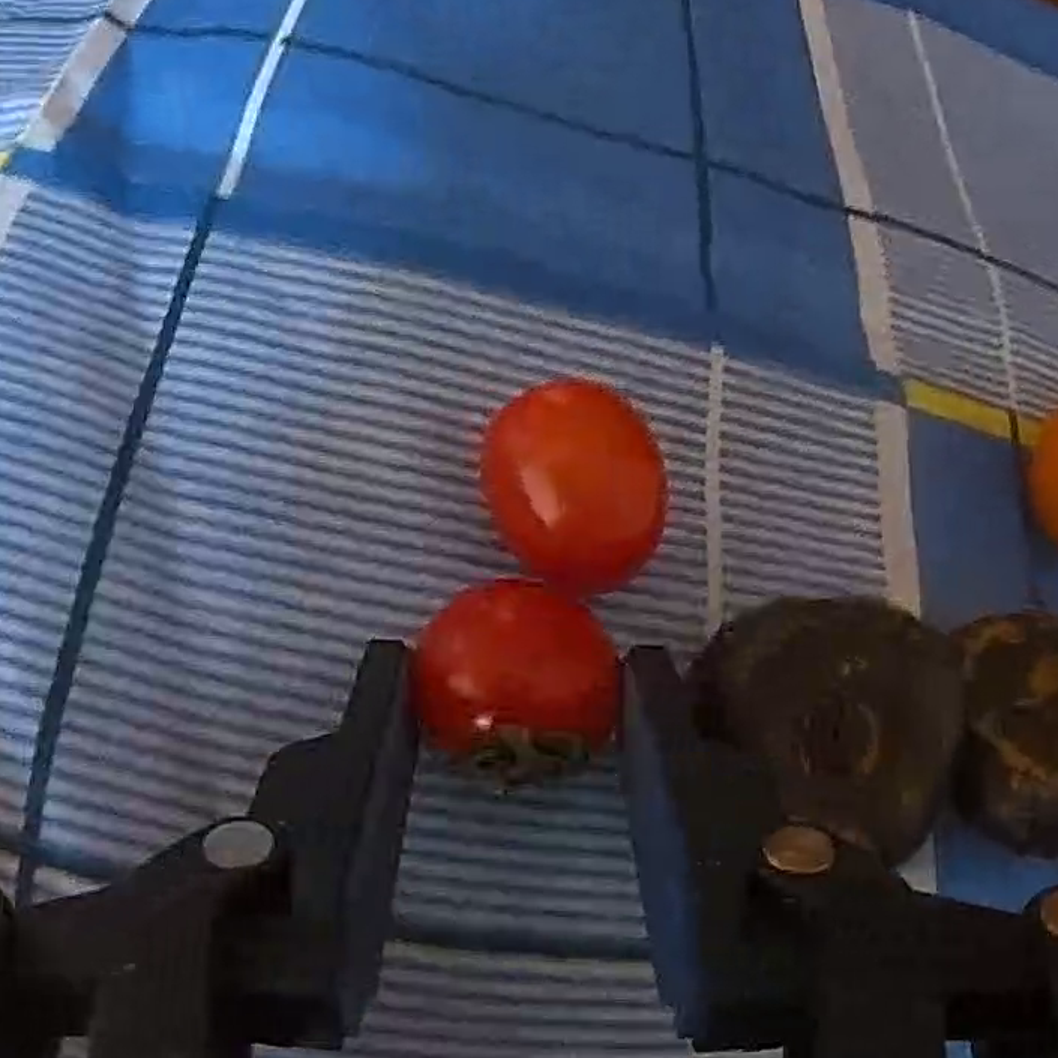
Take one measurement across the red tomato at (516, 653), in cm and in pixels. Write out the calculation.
True span ≈ 2.7 cm
Endpoints: (516, 578), (516, 782)
Span in the image = 782 − 578 = 204 px
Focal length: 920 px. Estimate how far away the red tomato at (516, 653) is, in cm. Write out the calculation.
Depth = focal length × true span ÷ span in the image = 920 × 2.7 ÷ 204 = 12.2 cm
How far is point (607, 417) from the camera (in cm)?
13.1
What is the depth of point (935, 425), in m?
0.177
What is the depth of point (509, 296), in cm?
16.3
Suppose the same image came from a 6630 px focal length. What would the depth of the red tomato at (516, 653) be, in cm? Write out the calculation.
Depth = focal length × true span ÷ span in the image = 6630 × 2.7 ÷ 204 = 87.8 cm
